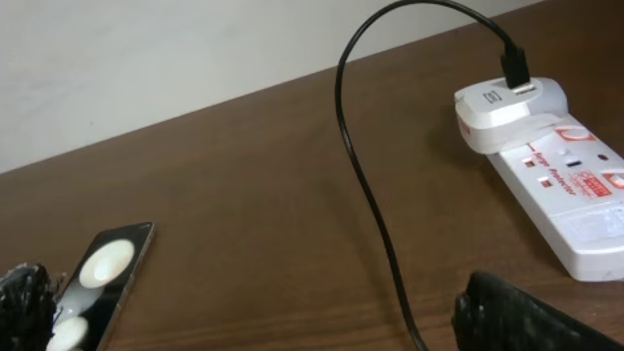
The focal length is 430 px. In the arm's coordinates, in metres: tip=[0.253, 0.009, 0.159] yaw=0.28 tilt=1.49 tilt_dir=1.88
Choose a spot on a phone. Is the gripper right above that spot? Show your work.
Phone: pixel (97, 289)
Spot straight below the gripper: below the picture
Error right in the picture ≈ -0.218 m
Error up in the picture ≈ 0.197 m
Picture right, in the arm's axes = (cos(yaw), sin(yaw)) = (cos(0.28), sin(0.28)) = (0.961, 0.276)
Picture up, in the arm's axes = (-sin(yaw), cos(yaw)) = (-0.276, 0.961)
Move = error right · picture right + error up · picture up = -0.218 · (0.961, 0.276) + 0.197 · (-0.276, 0.961) = (-0.264, 0.129) m
Goal = tip + move = (0.253, 0.009) + (-0.264, 0.129) = (-0.011, 0.138) m
Length of the move = √((-0.264)² + 0.129²) = 0.294 m
Lined up (within 0.02 m)? 0.294 ≥ 0.02, so no
